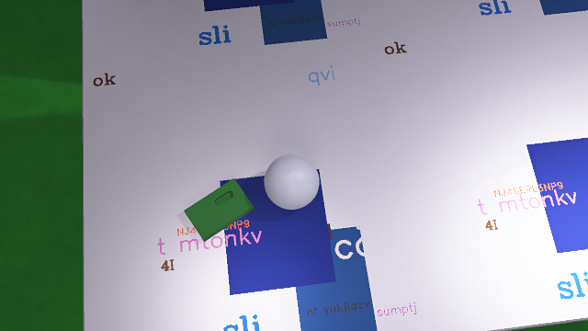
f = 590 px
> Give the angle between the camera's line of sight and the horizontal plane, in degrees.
Approximately 70 deg.
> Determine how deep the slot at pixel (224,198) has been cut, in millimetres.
Approximately 5 millimetres.
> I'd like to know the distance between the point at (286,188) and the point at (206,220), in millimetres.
Approximately 111 millimetres.
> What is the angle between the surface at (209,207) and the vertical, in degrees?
Approximately 90 deg.
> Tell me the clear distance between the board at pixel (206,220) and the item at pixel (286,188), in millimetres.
Approximately 23 millimetres.
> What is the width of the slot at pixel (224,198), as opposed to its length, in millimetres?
Approximately 10 millimetres.
